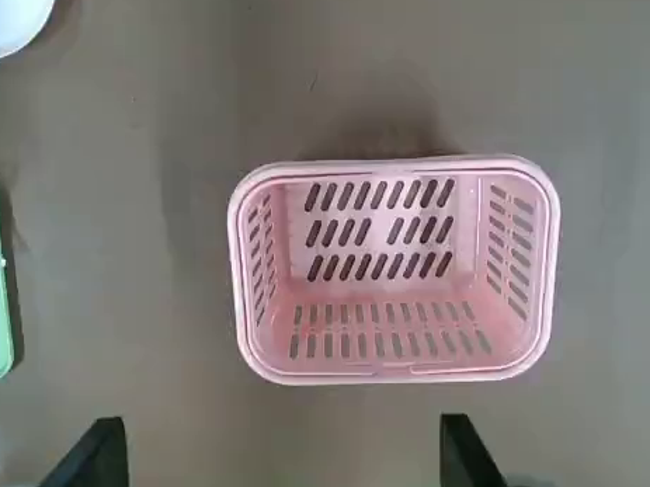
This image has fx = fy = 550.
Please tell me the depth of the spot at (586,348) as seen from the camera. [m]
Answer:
0.640m
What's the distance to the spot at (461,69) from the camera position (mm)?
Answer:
553mm
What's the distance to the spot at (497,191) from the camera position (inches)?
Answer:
21.7in
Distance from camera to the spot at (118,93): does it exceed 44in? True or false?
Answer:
False
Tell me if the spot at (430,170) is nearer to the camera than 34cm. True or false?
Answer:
False
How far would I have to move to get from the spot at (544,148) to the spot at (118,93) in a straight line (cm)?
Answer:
45.5cm
